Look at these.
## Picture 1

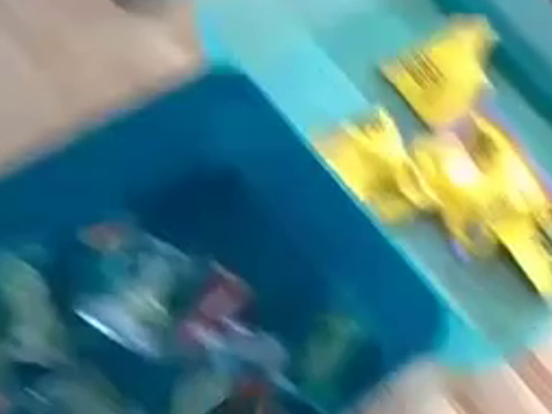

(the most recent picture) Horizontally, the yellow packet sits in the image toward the right.
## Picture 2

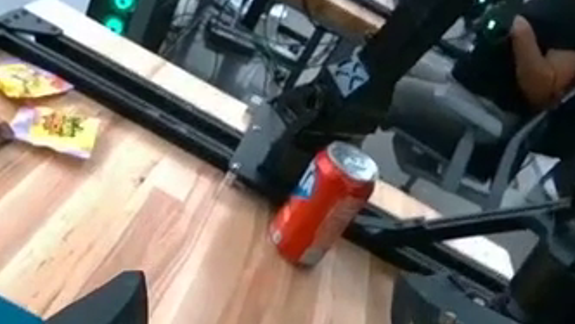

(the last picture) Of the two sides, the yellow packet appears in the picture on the left.
